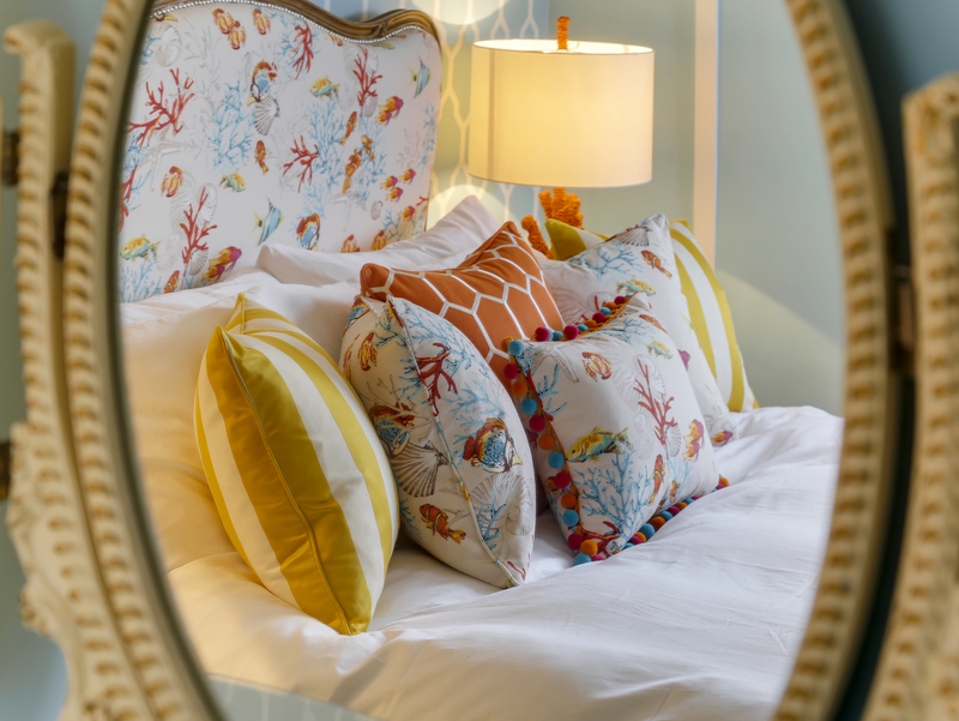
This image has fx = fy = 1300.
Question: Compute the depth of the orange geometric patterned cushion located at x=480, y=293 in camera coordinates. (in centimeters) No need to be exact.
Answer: 196 centimeters

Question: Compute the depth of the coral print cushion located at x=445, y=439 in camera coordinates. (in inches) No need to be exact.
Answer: 68 inches

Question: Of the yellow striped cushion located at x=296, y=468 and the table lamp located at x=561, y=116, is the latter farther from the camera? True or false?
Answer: true

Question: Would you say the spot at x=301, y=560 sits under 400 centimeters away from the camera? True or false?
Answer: true

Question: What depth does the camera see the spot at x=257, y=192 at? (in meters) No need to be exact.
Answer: 2.15 meters

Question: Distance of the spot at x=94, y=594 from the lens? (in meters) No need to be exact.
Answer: 1.16 meters

